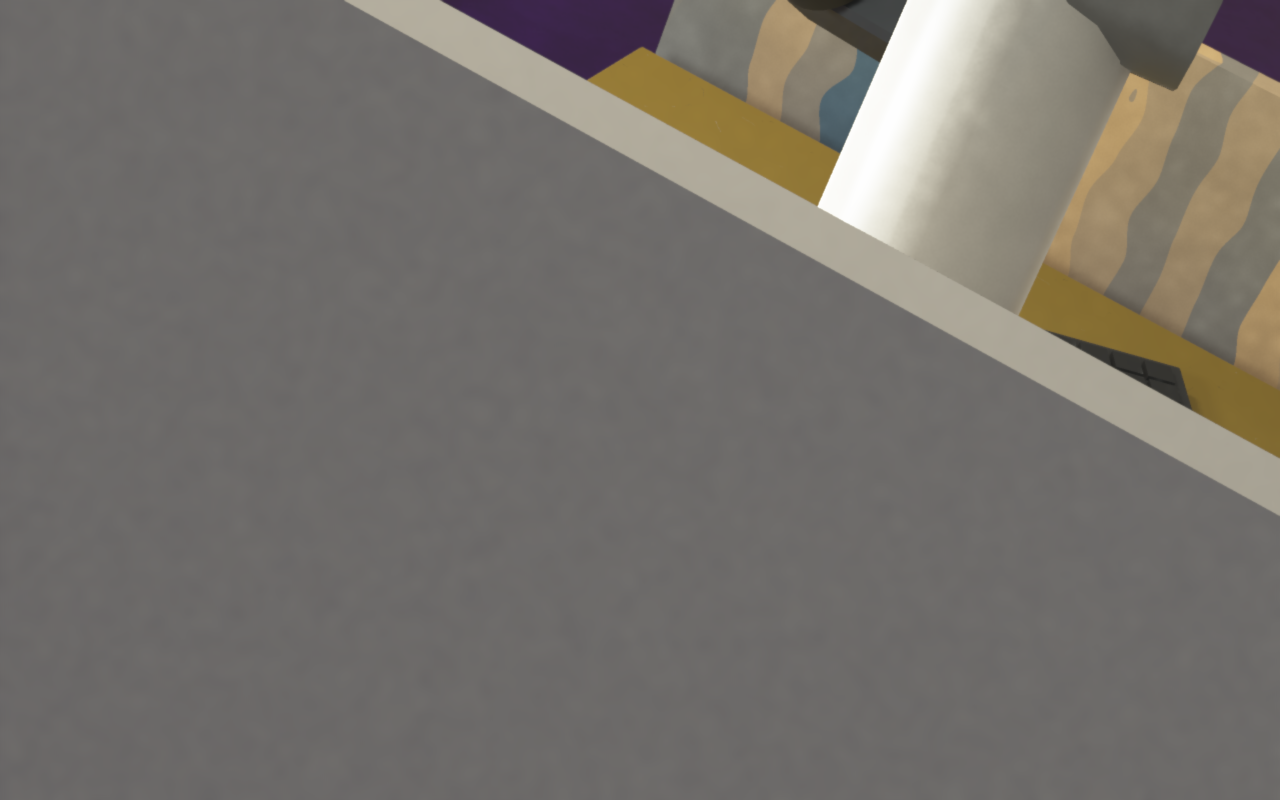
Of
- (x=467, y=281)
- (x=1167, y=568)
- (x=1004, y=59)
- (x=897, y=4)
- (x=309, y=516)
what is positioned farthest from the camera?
(x=897, y=4)

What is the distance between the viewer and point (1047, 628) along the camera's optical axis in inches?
21.18

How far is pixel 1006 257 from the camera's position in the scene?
0.710 metres

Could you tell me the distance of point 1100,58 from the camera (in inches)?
27.42

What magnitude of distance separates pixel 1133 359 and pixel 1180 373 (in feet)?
0.100

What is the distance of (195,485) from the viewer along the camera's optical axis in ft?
2.049

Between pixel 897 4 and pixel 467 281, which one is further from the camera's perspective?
pixel 897 4

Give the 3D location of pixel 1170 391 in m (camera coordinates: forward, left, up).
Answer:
(1.483, -0.287, 0.005)

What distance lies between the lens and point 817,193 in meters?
1.578

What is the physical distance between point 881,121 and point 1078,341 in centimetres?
81.2

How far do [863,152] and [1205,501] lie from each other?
22.4 centimetres

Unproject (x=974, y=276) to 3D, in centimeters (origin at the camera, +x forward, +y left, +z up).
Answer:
(70.8, -8.6, 3.2)

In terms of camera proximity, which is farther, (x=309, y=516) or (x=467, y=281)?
(x=309, y=516)

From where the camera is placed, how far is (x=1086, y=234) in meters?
1.646

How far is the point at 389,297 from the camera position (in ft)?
1.901

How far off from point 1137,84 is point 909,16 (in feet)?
3.003

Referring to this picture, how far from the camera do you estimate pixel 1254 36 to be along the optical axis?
388.7 centimetres

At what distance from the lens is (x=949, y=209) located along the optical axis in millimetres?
701

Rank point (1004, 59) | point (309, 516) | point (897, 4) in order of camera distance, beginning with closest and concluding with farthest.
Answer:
point (309, 516) → point (1004, 59) → point (897, 4)

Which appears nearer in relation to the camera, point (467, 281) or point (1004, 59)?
point (467, 281)

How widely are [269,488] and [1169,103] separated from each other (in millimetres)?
1069

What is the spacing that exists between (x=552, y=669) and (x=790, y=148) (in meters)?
1.042

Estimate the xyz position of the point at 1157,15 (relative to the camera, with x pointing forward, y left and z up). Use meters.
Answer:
(0.680, -0.128, 0.095)
